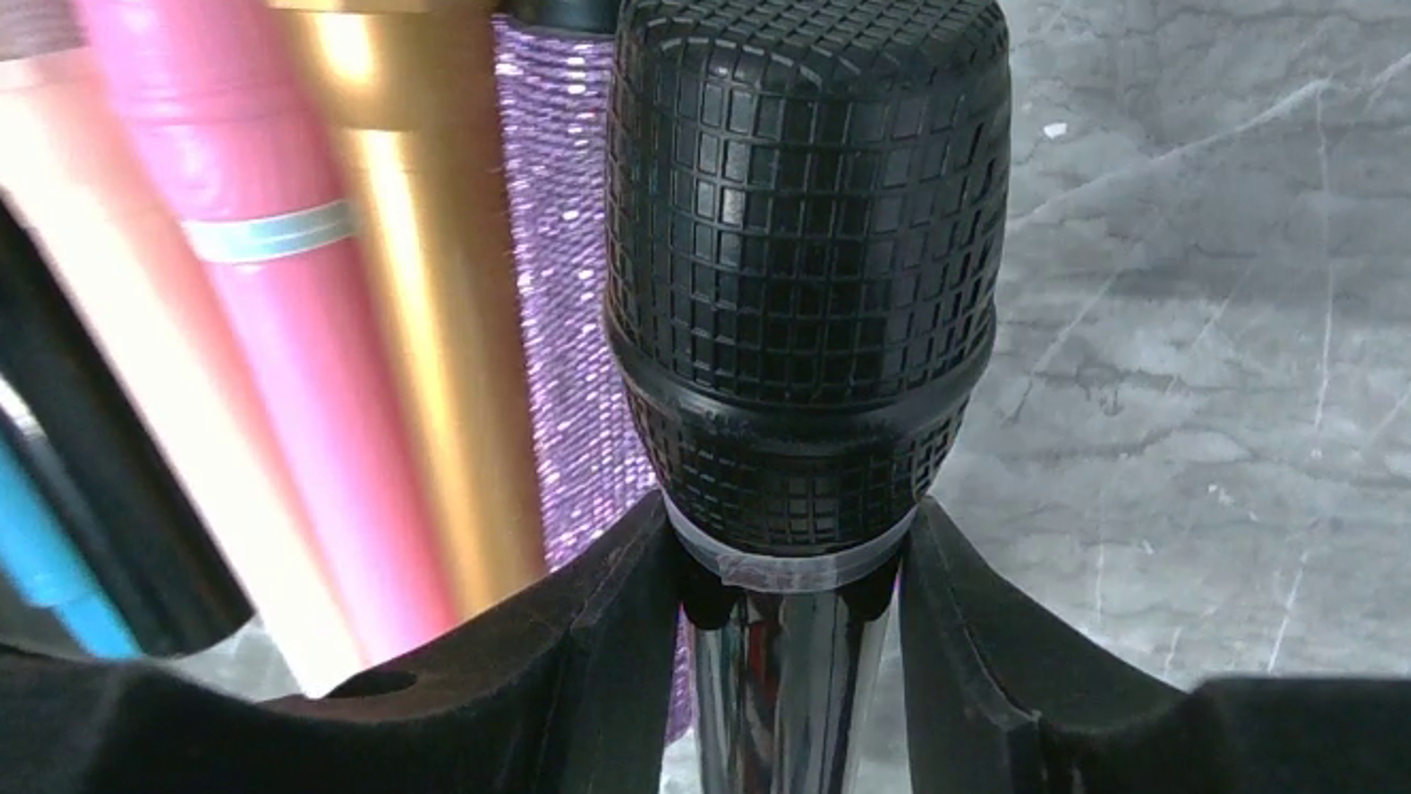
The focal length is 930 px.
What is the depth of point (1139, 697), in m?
0.071
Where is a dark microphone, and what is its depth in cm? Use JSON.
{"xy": [814, 45], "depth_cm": 8.3}
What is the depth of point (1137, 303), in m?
0.188
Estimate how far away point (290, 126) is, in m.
0.180
